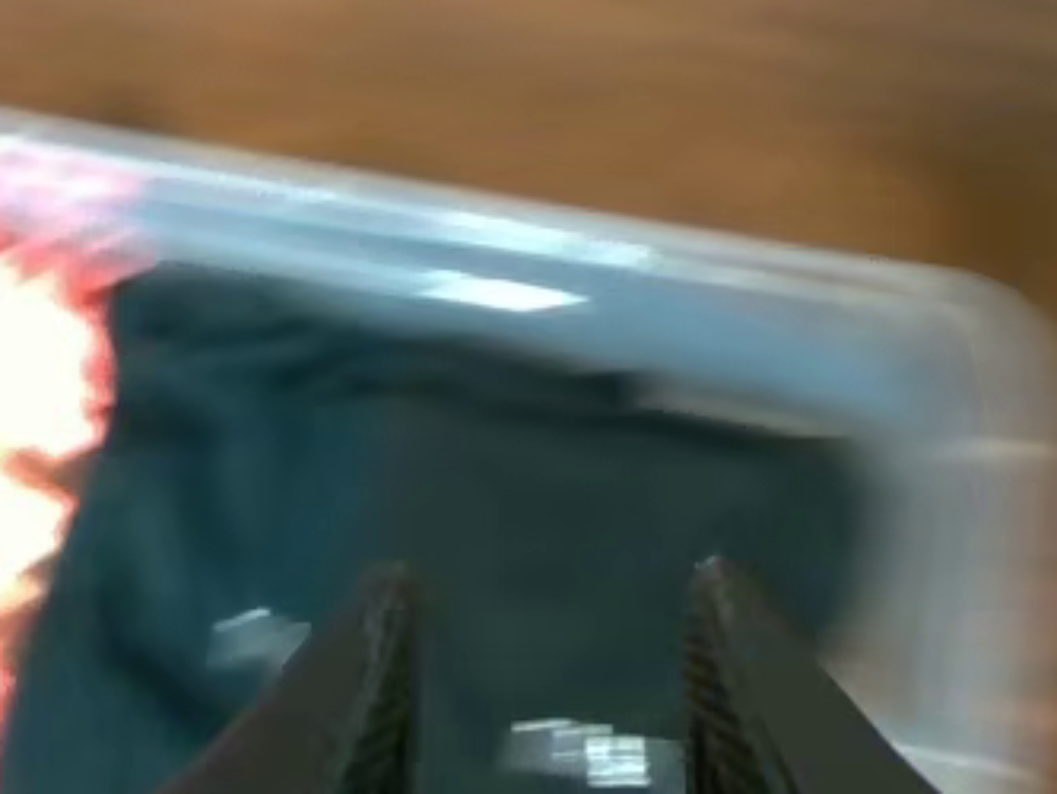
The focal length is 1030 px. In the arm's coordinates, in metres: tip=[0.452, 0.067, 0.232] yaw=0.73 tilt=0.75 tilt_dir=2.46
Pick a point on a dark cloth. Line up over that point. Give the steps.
Dark cloth: at (325, 446)
Where the gripper would land: (654, 609)
Offset right in the image ~ -0.093 m
Offset up in the image ~ 0.043 m
Image right, in the arm's axes = (cos(yaw), sin(yaw)) = (cos(0.73), sin(0.73)) = (0.745, 0.667)
Image up, in the arm's axes = (-sin(yaw), cos(yaw)) = (-0.667, 0.745)
Move = offset right * image right + offset up * image up = -0.093 * (0.745, 0.667) + 0.043 * (-0.667, 0.745) = (-0.098, -0.030) m
Goal = tip + move = (0.452, 0.067) + (-0.098, -0.030) = (0.354, 0.037) m
Length of the move = sqrt((-0.098)**2 + (-0.030)**2) = 0.102 m
Already lined up (within 0.02 m)? 0.102 >= 0.02, so no
